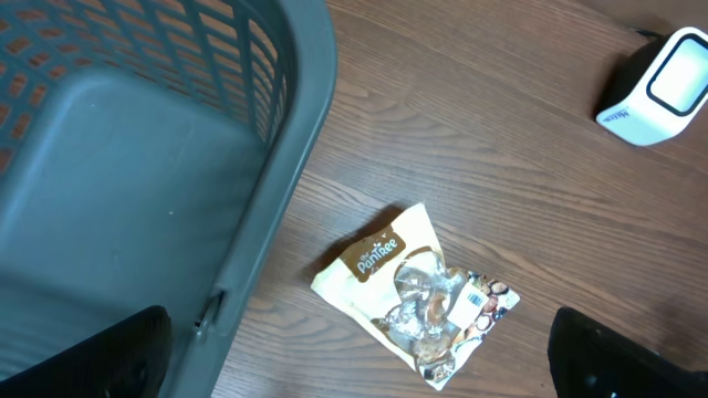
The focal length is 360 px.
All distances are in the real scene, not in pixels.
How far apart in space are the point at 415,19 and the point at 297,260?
34.5cm

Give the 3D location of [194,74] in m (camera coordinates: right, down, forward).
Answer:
(-0.142, -0.110, 0.312)

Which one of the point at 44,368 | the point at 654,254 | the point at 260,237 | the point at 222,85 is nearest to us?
the point at 44,368

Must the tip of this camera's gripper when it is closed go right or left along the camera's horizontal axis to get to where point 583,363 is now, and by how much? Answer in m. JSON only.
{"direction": "right", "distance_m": 0.050}

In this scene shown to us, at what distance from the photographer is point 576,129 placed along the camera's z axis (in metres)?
0.499

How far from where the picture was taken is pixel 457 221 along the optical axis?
1.513ft

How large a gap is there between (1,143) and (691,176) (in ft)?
2.800

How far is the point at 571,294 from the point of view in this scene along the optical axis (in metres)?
0.482

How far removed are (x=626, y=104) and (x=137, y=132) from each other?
59.1cm

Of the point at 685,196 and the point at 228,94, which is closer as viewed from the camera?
the point at 228,94

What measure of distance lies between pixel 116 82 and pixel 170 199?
140 mm

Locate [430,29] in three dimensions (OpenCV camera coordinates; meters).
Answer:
(0.099, -0.226, 0.472)

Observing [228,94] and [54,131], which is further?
[54,131]

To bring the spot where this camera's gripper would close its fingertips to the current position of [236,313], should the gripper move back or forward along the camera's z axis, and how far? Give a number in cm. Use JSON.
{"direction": "forward", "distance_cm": 5.4}

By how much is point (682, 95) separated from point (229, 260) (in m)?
0.570

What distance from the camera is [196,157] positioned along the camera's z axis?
1.318 feet

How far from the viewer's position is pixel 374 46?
458 millimetres

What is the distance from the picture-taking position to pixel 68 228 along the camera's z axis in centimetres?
37.8

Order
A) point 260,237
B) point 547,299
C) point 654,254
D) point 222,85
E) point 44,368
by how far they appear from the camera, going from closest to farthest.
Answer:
point 44,368 < point 260,237 < point 222,85 < point 547,299 < point 654,254

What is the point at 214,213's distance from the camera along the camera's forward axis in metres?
0.402

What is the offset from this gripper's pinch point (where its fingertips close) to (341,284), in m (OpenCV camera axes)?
(-0.016, 0.062, 0.314)

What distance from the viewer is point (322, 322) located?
426mm

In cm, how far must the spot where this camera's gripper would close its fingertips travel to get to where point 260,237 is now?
7.1

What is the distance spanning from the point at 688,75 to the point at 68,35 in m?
0.674

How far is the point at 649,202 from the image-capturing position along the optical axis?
511mm

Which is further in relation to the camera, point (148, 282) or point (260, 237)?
point (148, 282)

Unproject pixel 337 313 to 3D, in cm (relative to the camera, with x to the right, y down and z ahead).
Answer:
(-2.2, 13.5, 42.9)
